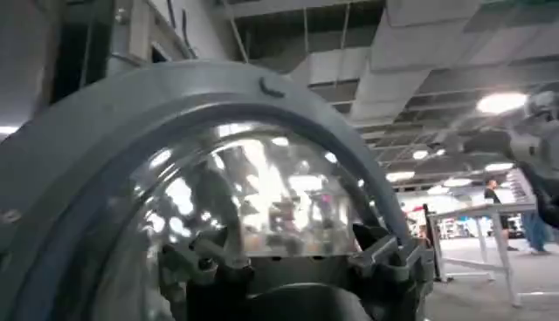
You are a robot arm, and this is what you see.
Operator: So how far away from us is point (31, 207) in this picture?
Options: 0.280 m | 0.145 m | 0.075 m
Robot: 0.145 m
